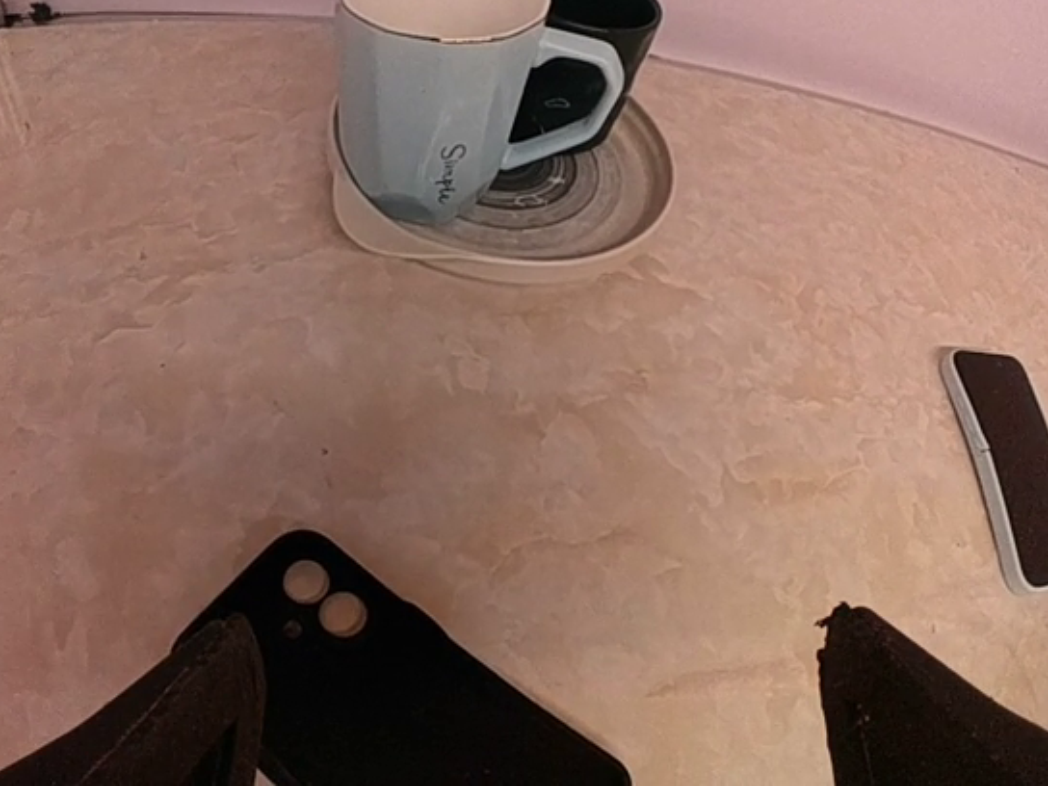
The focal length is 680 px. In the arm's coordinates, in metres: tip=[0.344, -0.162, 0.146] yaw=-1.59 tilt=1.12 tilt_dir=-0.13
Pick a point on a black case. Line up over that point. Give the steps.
Black case: pixel (380, 707)
Going straight down, the gripper lands at: (446, 718)
Error right in the picture ≈ -0.022 m
Error up in the picture ≈ 0.003 m
Picture right, in the arm's axes = (cos(yaw), sin(yaw)) = (cos(-1.59), sin(-1.59)) = (-0.019, -1.000)
Picture up, in the arm's axes = (-sin(yaw), cos(yaw)) = (1.000, -0.019)
Move = error right * picture right + error up * picture up = -0.022 * (-0.019, -1.000) + 0.003 * (1.000, -0.019) = (0.003, 0.022) m
Goal = tip + move = (0.344, -0.162) + (0.003, 0.022) = (0.347, -0.140) m
Length of the move = sqrt(0.003^2 + 0.022^2) = 0.022 m
Already lined up (within 0.02 m)? 0.022 >= 0.02, so no
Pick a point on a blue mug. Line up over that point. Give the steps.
Blue mug: pixel (440, 120)
Going straight down, the gripper lands at: (446, 718)
Error right in the picture ≈ -0.023 m
Error up in the picture ≈ 0.195 m
Picture right, in the arm's axes = (cos(yaw), sin(yaw)) = (cos(-1.59), sin(-1.59)) = (-0.019, -1.000)
Picture up, in the arm's axes = (-sin(yaw), cos(yaw)) = (1.000, -0.019)
Move = error right * picture right + error up * picture up = -0.023 * (-0.019, -1.000) + 0.195 * (1.000, -0.019) = (0.195, 0.019) m
Goal = tip + move = (0.344, -0.162) + (0.195, 0.019) = (0.539, -0.143) m
Length of the move = sqrt(0.195^2 + 0.019^2) = 0.196 m
Already lined up (within 0.02 m)? 0.196 >= 0.02, so no
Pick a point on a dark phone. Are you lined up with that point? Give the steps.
Dark phone: pixel (1035, 521)
Going straight down, the gripper lands at: (446, 718)
Error right in the picture ≈ 0.308 m
Error up in the picture ≈ 0.070 m
Picture right, in the arm's axes = (cos(yaw), sin(yaw)) = (cos(-1.59), sin(-1.59)) = (-0.019, -1.000)
Picture up, in the arm's axes = (-sin(yaw), cos(yaw)) = (1.000, -0.019)
Move = error right * picture right + error up * picture up = 0.308 * (-0.019, -1.000) + 0.070 * (1.000, -0.019) = (0.064, -0.309) m
Goal = tip + move = (0.344, -0.162) + (0.064, -0.309) = (0.408, -0.471) m
Length of the move = sqrt(0.064^2 + (-0.309)^2) = 0.316 m
Lined up (within 0.02 m)? 0.316 >= 0.02, so no
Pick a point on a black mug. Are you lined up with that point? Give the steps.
Black mug: pixel (598, 0)
Going straight down, the gripper lands at: (446, 718)
Error right in the picture ≈ 0.053 m
Error up in the picture ≈ 0.338 m
Picture right, in the arm's axes = (cos(yaw), sin(yaw)) = (cos(-1.59), sin(-1.59)) = (-0.019, -1.000)
Picture up, in the arm's axes = (-sin(yaw), cos(yaw)) = (1.000, -0.019)
Move = error right * picture right + error up * picture up = 0.053 * (-0.019, -1.000) + 0.338 * (1.000, -0.019) = (0.337, -0.059) m
Goal = tip + move = (0.344, -0.162) + (0.337, -0.059) = (0.681, -0.221) m
Length of the move = sqrt(0.337^2 + (-0.059)^2) = 0.342 m
Lined up (within 0.02 m)? 0.342 >= 0.02, so no
